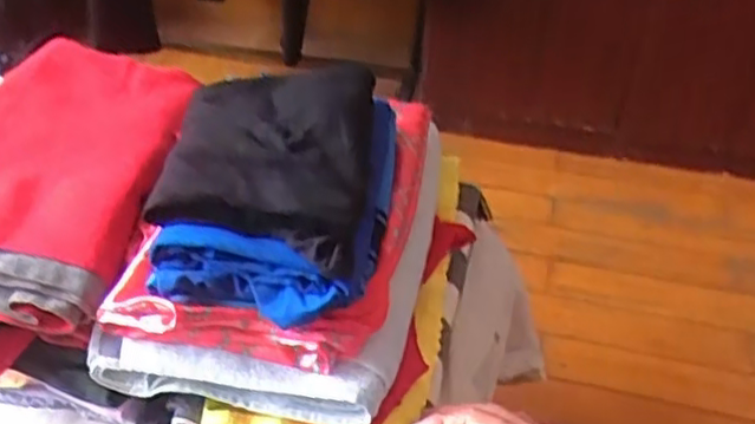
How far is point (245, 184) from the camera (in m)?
0.549
